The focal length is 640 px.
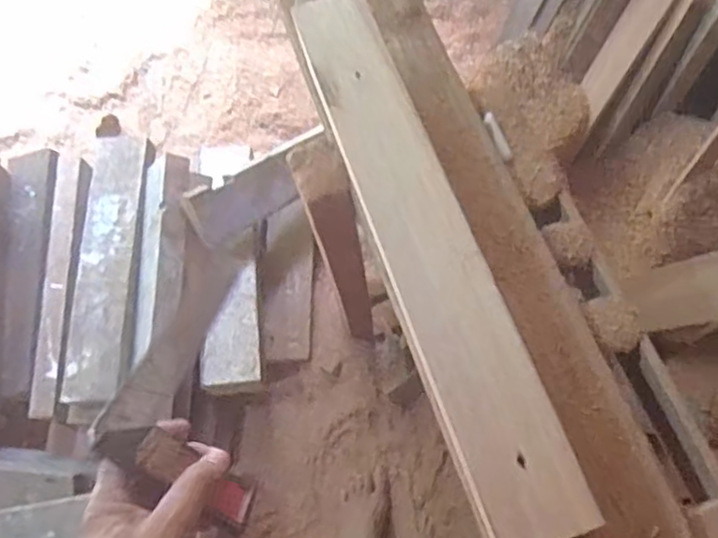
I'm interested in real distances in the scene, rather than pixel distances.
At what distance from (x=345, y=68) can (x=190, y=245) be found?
73.8 cm

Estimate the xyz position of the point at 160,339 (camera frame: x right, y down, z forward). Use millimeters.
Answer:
(-365, 133, 1244)

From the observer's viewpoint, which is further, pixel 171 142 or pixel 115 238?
pixel 171 142

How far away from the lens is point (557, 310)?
1.873ft

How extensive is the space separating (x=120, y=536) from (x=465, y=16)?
1473mm

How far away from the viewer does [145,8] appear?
175.7cm

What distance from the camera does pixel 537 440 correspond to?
450mm

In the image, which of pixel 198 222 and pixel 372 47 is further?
pixel 198 222

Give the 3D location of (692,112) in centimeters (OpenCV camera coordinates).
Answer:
(56.9, -26.9, 103.2)

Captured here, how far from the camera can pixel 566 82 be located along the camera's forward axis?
1.160 meters

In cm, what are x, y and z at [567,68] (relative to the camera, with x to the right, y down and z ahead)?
(38.8, -37.2, 115.2)

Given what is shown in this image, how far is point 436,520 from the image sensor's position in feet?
3.879

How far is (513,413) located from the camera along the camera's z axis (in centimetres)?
45.9

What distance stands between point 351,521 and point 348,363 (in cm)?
30.4

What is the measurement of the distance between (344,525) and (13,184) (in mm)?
977

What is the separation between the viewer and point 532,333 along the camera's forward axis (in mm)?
565

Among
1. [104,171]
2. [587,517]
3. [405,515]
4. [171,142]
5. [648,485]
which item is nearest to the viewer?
[587,517]

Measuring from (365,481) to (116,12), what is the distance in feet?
4.474

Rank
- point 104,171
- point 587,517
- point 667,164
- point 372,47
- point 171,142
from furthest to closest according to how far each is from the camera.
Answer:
point 171,142 > point 104,171 > point 667,164 > point 372,47 > point 587,517

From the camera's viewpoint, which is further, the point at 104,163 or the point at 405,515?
the point at 104,163

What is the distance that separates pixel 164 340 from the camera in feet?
4.102

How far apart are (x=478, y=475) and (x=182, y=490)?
20.3 cm

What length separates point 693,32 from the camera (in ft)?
3.147
